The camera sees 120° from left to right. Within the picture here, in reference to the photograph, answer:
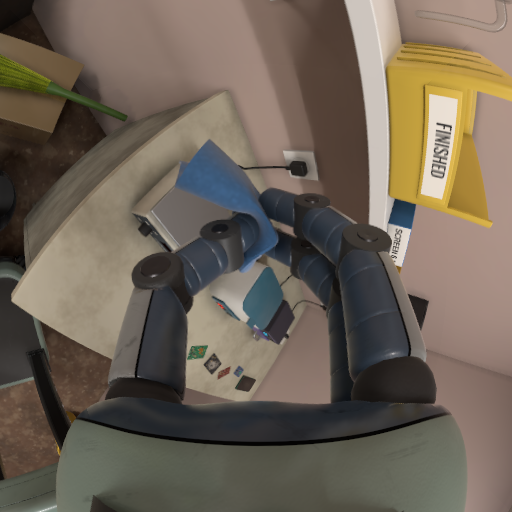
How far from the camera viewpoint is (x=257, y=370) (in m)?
1.04

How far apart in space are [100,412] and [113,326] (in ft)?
1.58

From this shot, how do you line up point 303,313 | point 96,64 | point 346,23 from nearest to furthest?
point 346,23, point 96,64, point 303,313

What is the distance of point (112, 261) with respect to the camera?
39.5 cm

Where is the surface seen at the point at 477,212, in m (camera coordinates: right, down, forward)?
(0.241, -0.047, 0.186)

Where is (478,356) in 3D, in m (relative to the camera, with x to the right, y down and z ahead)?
(1.000, 0.452, 0.706)

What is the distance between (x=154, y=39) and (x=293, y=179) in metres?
0.56

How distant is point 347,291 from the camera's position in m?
0.06

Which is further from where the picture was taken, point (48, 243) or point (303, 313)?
point (303, 313)

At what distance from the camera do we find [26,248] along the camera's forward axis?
39.2 centimetres

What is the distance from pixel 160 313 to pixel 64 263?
15.06 inches

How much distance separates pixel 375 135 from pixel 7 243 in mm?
1371

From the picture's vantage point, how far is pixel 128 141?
538 mm

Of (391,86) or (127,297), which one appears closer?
(391,86)

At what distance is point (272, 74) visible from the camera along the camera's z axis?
404mm

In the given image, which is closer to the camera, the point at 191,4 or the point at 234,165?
the point at 234,165

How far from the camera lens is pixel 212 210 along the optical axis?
0.46m

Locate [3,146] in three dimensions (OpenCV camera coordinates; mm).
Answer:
(-1108, -480, 576)

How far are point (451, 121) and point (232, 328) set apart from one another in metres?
0.77

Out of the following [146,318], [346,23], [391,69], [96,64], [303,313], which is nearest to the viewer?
[146,318]

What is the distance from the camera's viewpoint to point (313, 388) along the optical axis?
1027 mm

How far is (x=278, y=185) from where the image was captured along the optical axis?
2.252ft

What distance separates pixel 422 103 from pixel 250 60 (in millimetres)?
411
